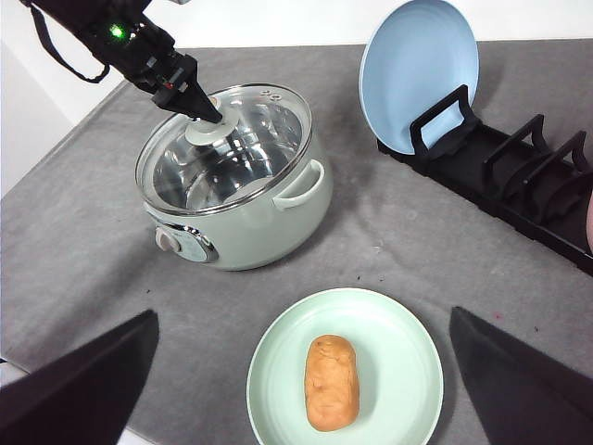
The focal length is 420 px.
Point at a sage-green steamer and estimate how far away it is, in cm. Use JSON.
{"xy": [251, 233], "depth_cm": 49.2}
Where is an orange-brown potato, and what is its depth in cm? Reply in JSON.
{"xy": [333, 382], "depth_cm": 39.5}
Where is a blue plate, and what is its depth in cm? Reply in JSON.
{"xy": [417, 75], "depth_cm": 58.3}
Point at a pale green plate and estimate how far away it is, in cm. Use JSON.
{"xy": [398, 352], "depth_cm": 43.9}
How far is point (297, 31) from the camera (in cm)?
91.1
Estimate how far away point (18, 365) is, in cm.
57.5
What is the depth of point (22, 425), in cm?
6.9
